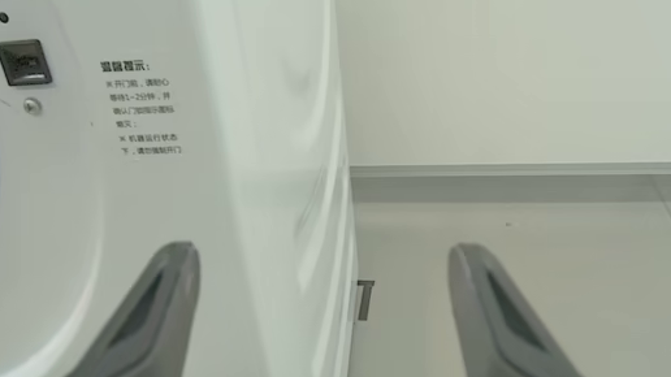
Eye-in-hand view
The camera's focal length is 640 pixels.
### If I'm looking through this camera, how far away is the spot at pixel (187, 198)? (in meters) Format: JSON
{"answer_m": 0.294}

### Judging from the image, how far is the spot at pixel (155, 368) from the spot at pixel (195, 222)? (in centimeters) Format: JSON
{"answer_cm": 22.3}

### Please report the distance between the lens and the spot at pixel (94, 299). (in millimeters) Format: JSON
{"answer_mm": 329}

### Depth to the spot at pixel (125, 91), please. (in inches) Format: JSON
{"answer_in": 10.6}

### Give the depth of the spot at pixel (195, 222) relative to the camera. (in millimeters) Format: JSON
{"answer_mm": 300}

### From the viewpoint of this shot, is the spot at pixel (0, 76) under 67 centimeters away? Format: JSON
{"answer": true}

